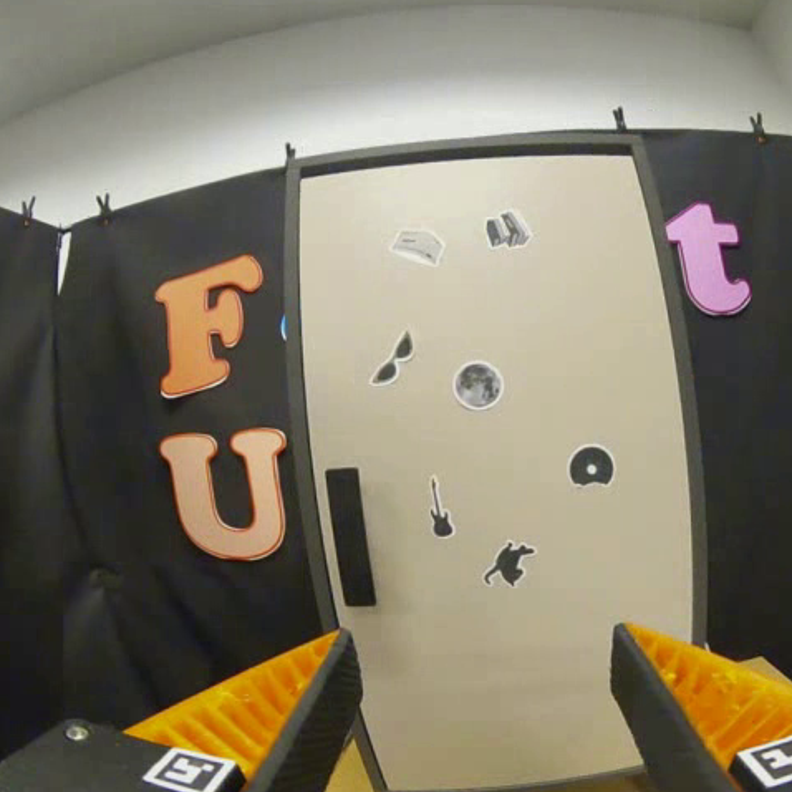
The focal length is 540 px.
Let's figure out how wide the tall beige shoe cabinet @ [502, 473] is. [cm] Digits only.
34.9
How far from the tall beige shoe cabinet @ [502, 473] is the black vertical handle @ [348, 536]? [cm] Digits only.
14.8
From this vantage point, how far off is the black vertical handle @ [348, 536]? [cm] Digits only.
44.6
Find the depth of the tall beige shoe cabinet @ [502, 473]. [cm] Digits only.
47.3
